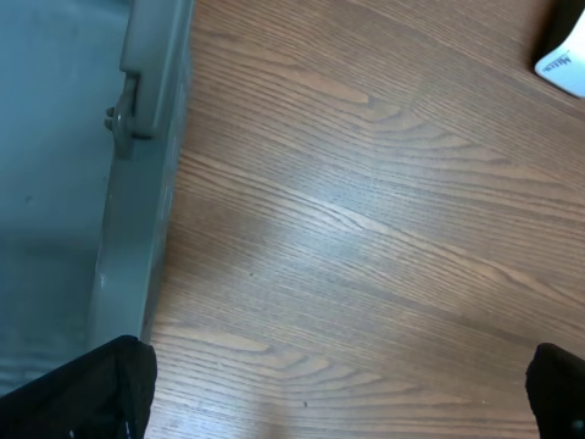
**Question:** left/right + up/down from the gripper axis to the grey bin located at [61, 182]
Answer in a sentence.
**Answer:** You'd move 253 millimetres left and 54 millimetres down.

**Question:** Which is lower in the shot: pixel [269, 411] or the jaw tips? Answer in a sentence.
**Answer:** Pixel [269, 411] is lower in the shot.

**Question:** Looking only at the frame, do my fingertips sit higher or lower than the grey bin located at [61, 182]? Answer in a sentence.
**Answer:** In the frame, the fingertips appear lower than the grey bin located at [61, 182].

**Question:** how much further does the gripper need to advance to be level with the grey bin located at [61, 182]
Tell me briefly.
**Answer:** About 266 millimetres along the axis.

